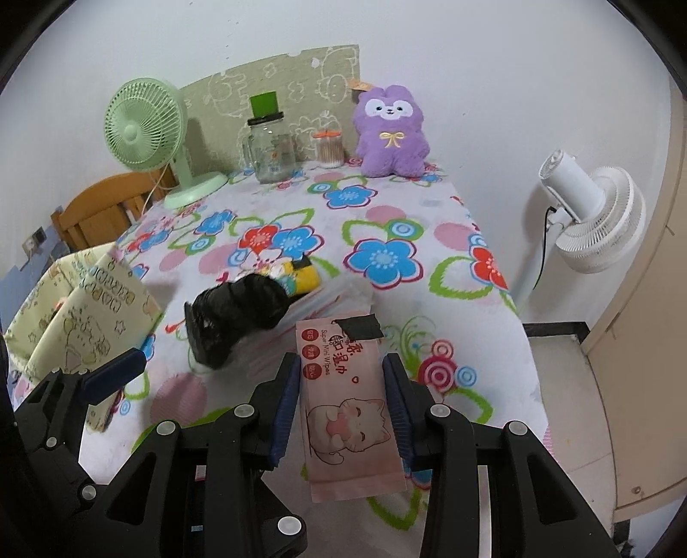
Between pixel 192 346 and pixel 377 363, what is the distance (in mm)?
147

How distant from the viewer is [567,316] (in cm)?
84.9

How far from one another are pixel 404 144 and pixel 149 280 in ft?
1.523

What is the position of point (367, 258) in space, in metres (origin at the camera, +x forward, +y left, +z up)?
(0.273, -0.027, 0.038)

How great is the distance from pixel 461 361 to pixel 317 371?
0.116 metres

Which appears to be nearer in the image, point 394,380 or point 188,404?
point 394,380

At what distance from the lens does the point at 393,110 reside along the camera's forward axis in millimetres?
399

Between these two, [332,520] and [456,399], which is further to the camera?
[456,399]

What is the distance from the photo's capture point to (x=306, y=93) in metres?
0.462

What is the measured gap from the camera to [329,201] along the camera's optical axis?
38.3 centimetres

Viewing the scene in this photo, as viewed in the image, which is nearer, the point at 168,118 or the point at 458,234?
the point at 458,234

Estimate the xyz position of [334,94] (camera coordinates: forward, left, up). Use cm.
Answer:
(46.1, 1.6, 44.0)

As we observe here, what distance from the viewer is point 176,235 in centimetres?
37.9

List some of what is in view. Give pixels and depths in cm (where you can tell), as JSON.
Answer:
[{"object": "black crumpled bag", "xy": [236, 313], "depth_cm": 15.1}, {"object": "yellow-green fabric storage bag", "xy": [82, 309]}]

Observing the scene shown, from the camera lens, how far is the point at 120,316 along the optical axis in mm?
182

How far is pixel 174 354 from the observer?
0.668 ft

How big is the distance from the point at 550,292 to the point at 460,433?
40.97 inches

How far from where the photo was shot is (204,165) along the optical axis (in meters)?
0.596
